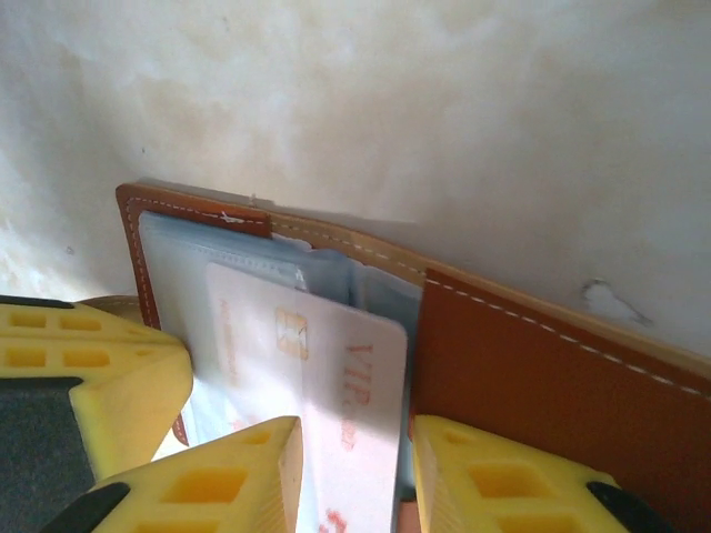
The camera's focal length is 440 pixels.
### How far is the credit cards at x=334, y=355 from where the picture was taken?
0.092 meters.

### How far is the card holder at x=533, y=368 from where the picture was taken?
0.074 meters.

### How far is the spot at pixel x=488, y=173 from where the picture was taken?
0.077 meters.

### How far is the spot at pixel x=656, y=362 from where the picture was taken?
0.065 meters.

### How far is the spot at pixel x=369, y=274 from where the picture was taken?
0.096 meters.

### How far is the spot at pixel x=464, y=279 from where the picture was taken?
0.080 meters.

